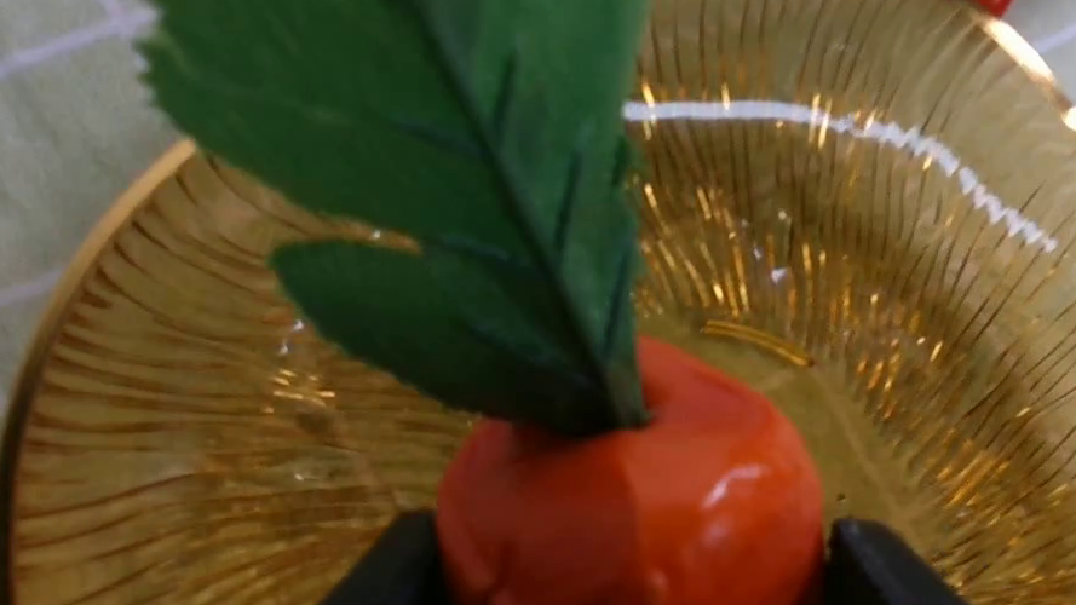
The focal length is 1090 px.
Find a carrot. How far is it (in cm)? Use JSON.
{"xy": [631, 536], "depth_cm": 9.7}
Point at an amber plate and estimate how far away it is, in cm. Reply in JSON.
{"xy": [937, 261], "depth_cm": 25.0}
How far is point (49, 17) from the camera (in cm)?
20.7
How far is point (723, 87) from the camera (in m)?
0.233
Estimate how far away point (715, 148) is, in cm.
23.7
